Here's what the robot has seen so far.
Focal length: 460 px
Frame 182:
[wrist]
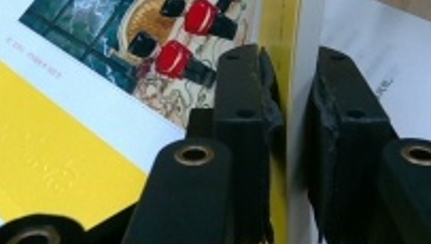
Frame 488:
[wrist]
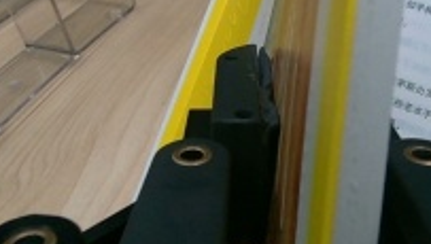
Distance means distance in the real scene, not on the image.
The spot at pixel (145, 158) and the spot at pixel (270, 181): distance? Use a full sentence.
The real-world distance between the spot at pixel (145, 158) and the spot at pixel (270, 181) is approximately 7.3 inches.
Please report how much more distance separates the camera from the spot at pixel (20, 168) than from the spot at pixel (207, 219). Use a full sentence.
How much farther the spot at pixel (20, 168) is than the spot at pixel (207, 219) from the camera: 8.2 inches.
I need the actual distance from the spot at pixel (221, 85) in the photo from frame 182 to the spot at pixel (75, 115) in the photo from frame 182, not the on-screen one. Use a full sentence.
The segment joining the spot at pixel (221, 85) in the photo from frame 182 and the spot at pixel (75, 115) in the photo from frame 182 has a length of 3.9 inches.
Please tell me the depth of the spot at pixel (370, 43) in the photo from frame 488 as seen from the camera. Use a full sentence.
The spot at pixel (370, 43) in the photo from frame 488 has a depth from the camera of 2.2 inches.
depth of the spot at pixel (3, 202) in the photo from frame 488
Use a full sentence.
The camera is separated from the spot at pixel (3, 202) in the photo from frame 488 by 10.1 inches.
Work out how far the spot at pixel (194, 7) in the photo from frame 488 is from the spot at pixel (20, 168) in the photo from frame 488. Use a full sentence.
Measured point to point, the spot at pixel (194, 7) in the photo from frame 488 and the spot at pixel (20, 168) in the photo from frame 488 are 7.3 inches apart.
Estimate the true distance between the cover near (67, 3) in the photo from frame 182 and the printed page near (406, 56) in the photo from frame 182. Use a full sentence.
distance from the cover near (67, 3) in the photo from frame 182 to the printed page near (406, 56) in the photo from frame 182 is roughly 5.9 inches
